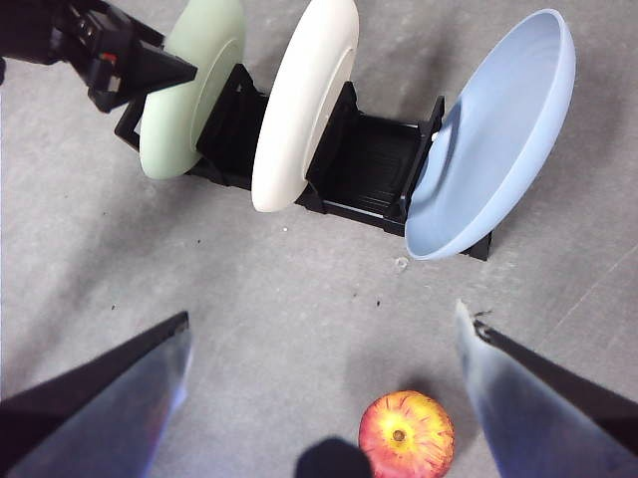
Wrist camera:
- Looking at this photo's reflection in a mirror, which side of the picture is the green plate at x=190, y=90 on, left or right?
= right
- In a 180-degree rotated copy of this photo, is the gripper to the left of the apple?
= no
